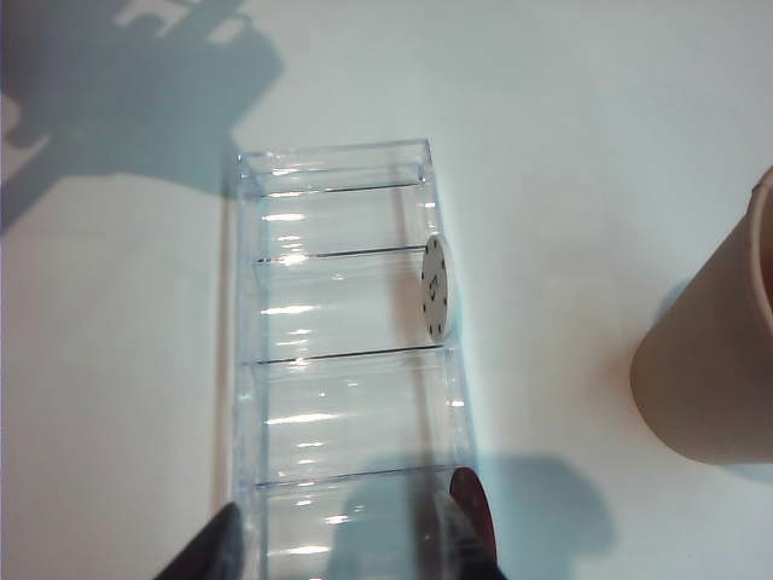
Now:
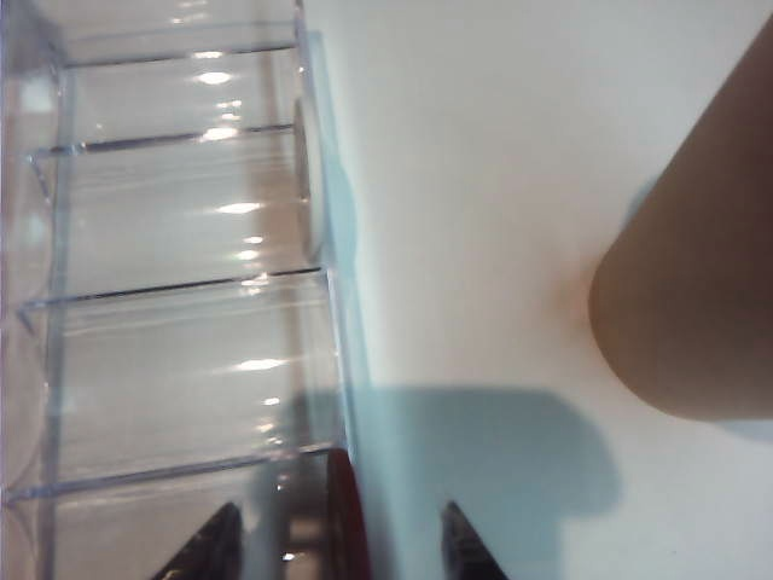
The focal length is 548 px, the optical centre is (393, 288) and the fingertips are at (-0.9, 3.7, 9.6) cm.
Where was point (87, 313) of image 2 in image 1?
[283, 370]
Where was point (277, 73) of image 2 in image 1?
[404, 203]
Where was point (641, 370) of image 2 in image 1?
[668, 426]
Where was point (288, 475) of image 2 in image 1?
[418, 485]
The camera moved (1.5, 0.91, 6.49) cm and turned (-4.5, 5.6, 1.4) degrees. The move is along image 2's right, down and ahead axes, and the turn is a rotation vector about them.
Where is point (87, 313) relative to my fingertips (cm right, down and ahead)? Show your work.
Match in image 1: (283, 370)
Lens distortion: small
Corrected for the turn = (283, 370) rotated by (4.5, -5.6, -1.4) degrees = (229, 331)
Parallax in x = 229 - 87 = 142 px
Pixels from centre = 229 - 393 = -164 px
Depth = (focal length · move right - pixels from centre · move ahead) / parallax = (548 · 1.5 - (-164) · 6.49) / 142 = (822 - (-1064.36)) / 142 = 1886.36 / 142 = 13.3 cm
Right of the camera = (x - centre x) · depth / focal length = (87 - 393) · 13.3 / 548 = -7.4 cm
Down from the camera = (y - centre y) · depth / focal length = (313 - 288) · 13.3 / 548 = 0.6 cm
From the fingertips = (right, down, depth) - fingertips = (-7.4, 0.6, 13.3) - (-0.9, 3.7, 9.6) = (-6.5, -3.1, 3.7) cm
Between the fingers? no
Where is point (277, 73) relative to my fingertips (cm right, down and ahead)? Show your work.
Match in image 1: (404, 203)
Lens distortion: small
Corrected for the turn = (404, 203) rotated by (4.5, -5.6, -1.4) degrees = (347, 158)
Parallax in y = 158 - 73 = 85 px
Pixels from centre = 158 - 288 = -130 px
Depth = (focal length · move down - pixels from centre · move ahead) / parallax = (548 · 0.91 - (-130) · 6.49) / 85 = (498.68 - (-843.7)) / 85 = 1342.38 / 85 = 15.8 cm
Right of the camera = (x - centre x) · depth / focal length = (277 - 393) · 15.8 / 548 = -3.3 cm
Down from the camera = (y - centre y) · depth / focal length = (73 - 288) · 15.8 / 548 = -6.2 cm
From the fingertips = (right, down, depth) - fingertips = (-3.3, -6.2, 15.8) - (-0.9, 3.7, 9.6) = (-2.4, -9.9, 6.2) cm
Between the fingers? no
